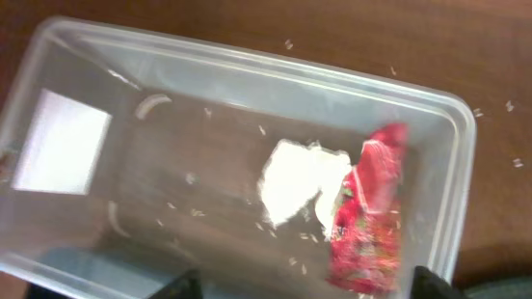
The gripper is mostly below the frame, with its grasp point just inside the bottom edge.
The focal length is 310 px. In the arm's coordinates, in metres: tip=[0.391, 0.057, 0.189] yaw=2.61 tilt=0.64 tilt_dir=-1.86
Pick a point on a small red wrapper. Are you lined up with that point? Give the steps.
Small red wrapper: at (371, 227)
Going straight down, the gripper lands at: (344, 246)
Error right in the picture ≈ 0.024 m
Error up in the picture ≈ 0.018 m
Picture right, in the arm's axes = (cos(yaw), sin(yaw)) = (cos(2.61), sin(2.61)) = (-0.862, 0.507)
Picture up, in the arm's axes = (-sin(yaw), cos(yaw)) = (-0.507, -0.862)
Move = error right × picture right + error up × picture up = 0.024 × (-0.862, 0.507) + 0.018 × (-0.507, -0.862) = (-0.030, -0.003) m
Goal = tip + move = (0.391, 0.057) + (-0.030, -0.003) = (0.361, 0.054) m
Length of the move = √((-0.030)² + (-0.003)²) = 0.030 m
Lined up (within 0.02 m)? 0.030 ≥ 0.02, so no
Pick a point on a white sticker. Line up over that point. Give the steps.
White sticker: at (63, 152)
Going straight down, the gripper lands at: (344, 246)
Error right in the picture ≈ -0.234 m
Error up in the picture ≈ 0.077 m
Picture right, in the arm's axes = (cos(yaw), sin(yaw)) = (cos(2.61), sin(2.61)) = (-0.862, 0.507)
Picture up, in the arm's axes = (-sin(yaw), cos(yaw)) = (-0.507, -0.862)
Move = error right × picture right + error up × picture up = -0.234 × (-0.862, 0.507) + 0.077 × (-0.507, -0.862) = (0.163, -0.185) m
Goal = tip + move = (0.391, 0.057) + (0.163, -0.185) = (0.554, -0.128) m
Length of the move = √(0.163² + (-0.185)²) = 0.247 m
Lined up before moving (within 0.02 m)? 0.247 ≥ 0.02, so no
